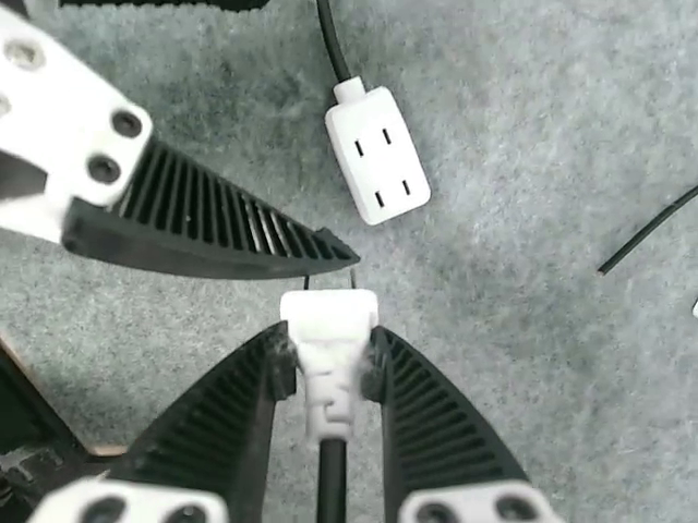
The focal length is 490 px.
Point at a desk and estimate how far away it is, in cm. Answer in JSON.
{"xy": [524, 218], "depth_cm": 22.7}
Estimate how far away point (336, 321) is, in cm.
12.4
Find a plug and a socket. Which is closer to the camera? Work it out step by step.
Plug: at (329, 316), depth: about 12.4 cm
Socket: at (376, 153), depth: about 19.6 cm
Depths: 12.4 < 19.6
Closer to the camera: plug
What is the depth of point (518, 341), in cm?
24.3
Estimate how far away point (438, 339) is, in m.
0.240
